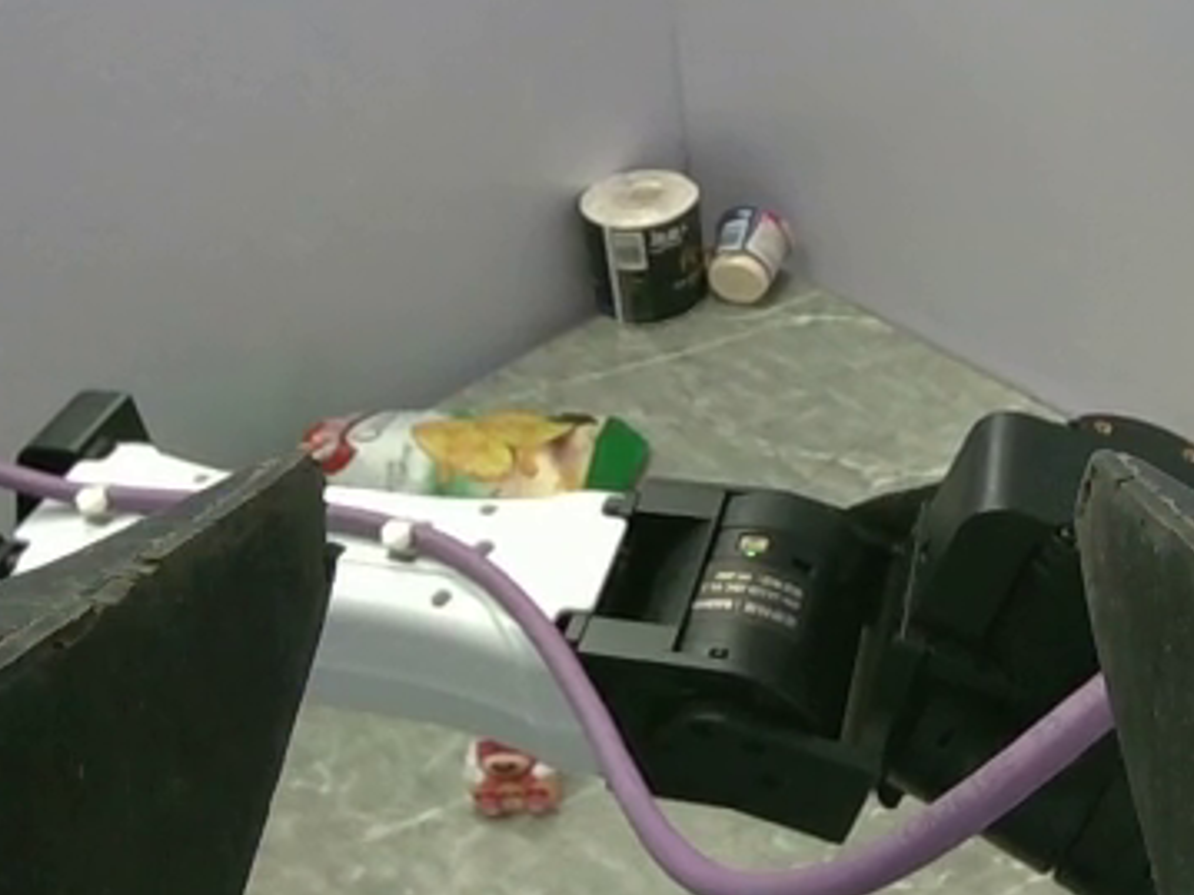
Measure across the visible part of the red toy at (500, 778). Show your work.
Actual span: about 4.9 cm
Edges: (470, 778), (557, 778)
Span in the image = 557 - 470 = 87 px
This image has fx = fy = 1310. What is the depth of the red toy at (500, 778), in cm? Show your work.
Distance = focal length * actual span / span in the image = 1310 * 4.9 / 87 = 73.8 cm
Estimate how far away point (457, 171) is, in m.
1.039
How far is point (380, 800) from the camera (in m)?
0.770
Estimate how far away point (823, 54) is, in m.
1.044
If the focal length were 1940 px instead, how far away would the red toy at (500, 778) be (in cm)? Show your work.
Distance = focal length * actual span / span in the image = 1940 * 4.9 / 87 = 109.3 cm
